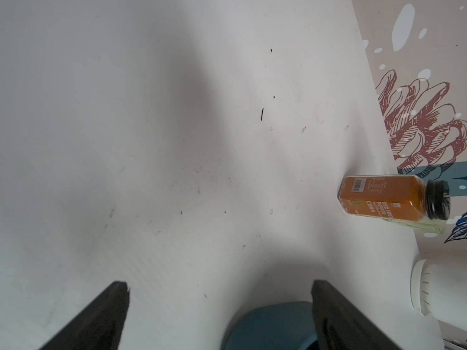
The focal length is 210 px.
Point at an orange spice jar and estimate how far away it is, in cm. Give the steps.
Position in the image: (399, 197)
Edges: (392, 218), (396, 175)
Size in pixels = √((396 - 392)² + (218 - 175)²) = 43 px
Real size ≈ 5.2 cm
Distance = focal length · real size / size in pixels = 210 · 5.2 / 43 = 25.4 cm
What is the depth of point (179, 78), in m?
0.169
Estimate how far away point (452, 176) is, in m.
0.455
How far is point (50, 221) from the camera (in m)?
0.120
